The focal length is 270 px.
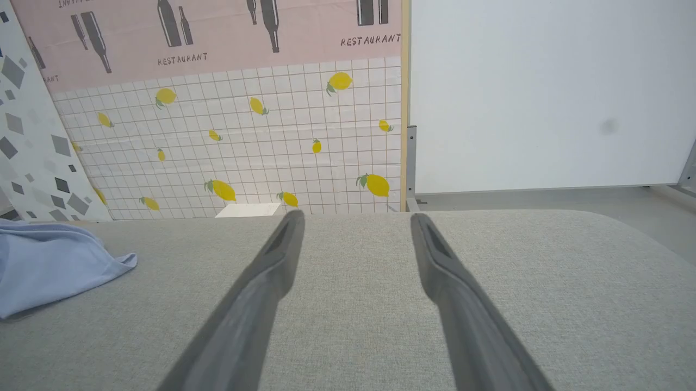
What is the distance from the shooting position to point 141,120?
875 millimetres

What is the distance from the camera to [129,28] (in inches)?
29.62

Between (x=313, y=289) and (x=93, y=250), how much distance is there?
0.286 meters

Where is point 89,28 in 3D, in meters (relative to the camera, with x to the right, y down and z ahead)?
(-0.775, -0.503, 0.758)

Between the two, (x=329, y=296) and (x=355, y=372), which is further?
(x=329, y=296)

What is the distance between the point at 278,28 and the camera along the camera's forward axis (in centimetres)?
72.3

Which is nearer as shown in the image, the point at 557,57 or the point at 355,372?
the point at 355,372

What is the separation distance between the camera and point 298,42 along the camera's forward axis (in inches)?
28.90

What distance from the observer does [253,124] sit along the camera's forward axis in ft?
2.780

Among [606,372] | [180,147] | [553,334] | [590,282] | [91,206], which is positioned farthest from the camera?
[91,206]

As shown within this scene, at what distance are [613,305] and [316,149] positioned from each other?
755mm

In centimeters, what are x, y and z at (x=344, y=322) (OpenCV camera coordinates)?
(-0.3, 12.0, 25.1)

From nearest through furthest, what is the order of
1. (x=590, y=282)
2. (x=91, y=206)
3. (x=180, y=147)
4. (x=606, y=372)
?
1. (x=606, y=372)
2. (x=590, y=282)
3. (x=180, y=147)
4. (x=91, y=206)

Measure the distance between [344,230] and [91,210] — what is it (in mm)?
1249

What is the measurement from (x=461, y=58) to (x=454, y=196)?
505 mm

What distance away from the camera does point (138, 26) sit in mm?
748

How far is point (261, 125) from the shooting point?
0.846 meters

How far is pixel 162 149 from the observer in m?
0.916

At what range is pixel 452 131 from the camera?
0.976 m

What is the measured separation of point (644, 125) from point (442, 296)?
1.338 meters

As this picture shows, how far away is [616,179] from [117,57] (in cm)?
178.7

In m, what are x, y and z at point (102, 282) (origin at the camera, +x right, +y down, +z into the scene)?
(-0.300, 0.107, 0.318)
